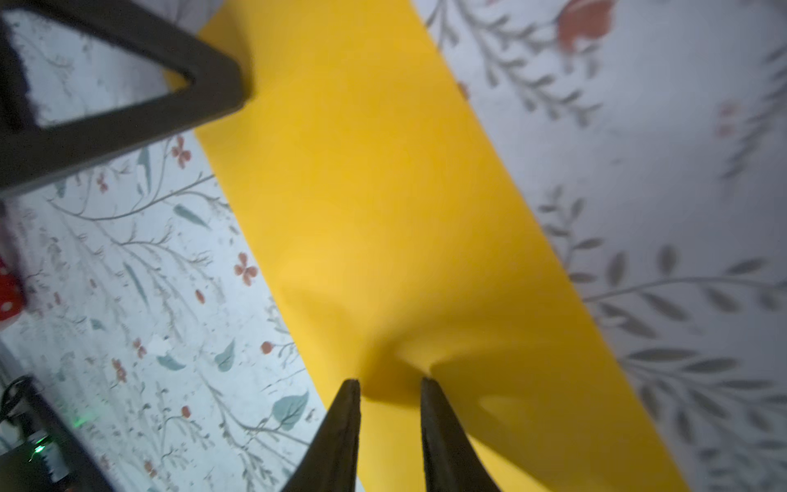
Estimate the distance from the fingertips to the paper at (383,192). 2.6 inches
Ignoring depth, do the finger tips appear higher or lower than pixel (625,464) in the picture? higher
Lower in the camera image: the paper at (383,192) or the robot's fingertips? the robot's fingertips
